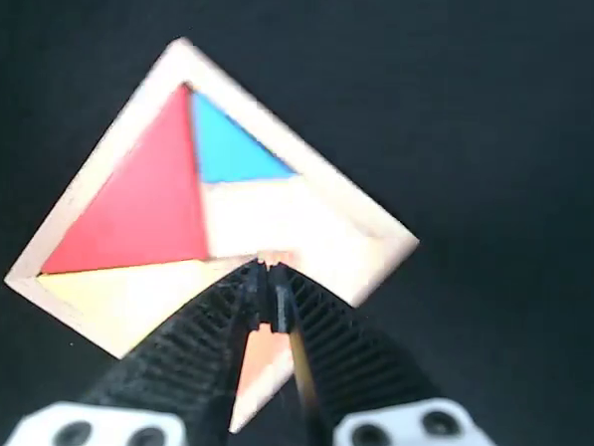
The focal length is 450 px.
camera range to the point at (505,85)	182mm
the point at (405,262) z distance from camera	201mm
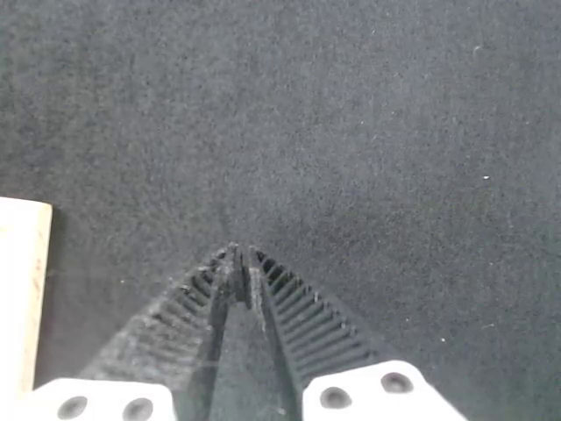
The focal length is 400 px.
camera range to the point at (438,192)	147mm
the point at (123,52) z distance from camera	139mm
